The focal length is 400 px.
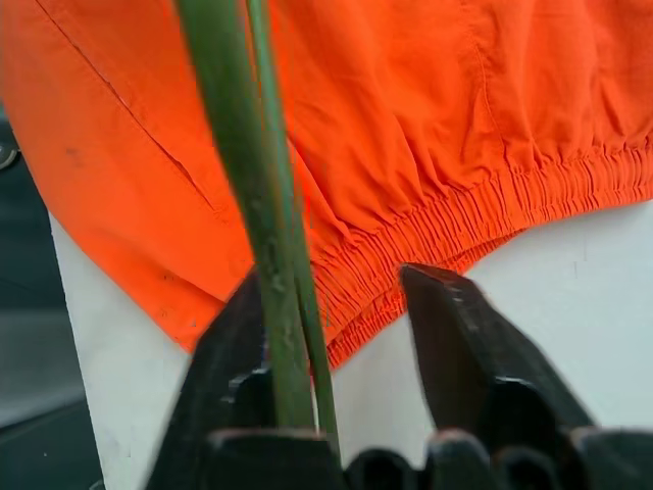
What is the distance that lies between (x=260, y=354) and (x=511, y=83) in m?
0.132

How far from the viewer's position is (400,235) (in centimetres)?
14.4

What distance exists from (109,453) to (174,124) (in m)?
0.134

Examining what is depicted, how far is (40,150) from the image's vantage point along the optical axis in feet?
0.521

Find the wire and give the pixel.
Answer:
(236,133)

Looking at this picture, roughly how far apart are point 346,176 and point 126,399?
125mm

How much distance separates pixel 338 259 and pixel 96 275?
0.099m

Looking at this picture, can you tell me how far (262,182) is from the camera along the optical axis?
62 millimetres

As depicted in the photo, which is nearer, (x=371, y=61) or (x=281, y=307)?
(x=281, y=307)

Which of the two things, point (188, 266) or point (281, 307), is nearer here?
point (281, 307)

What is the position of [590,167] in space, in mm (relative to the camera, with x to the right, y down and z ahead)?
(98, -27, 145)

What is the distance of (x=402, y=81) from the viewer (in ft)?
0.478

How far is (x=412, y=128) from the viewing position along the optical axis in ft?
0.465

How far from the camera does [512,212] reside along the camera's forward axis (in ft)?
0.469

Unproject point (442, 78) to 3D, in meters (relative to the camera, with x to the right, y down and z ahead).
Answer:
(0.043, -0.060, 0.145)

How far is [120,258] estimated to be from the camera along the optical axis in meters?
0.156

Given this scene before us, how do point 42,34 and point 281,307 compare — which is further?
point 42,34

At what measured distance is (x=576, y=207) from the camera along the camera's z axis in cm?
14.4
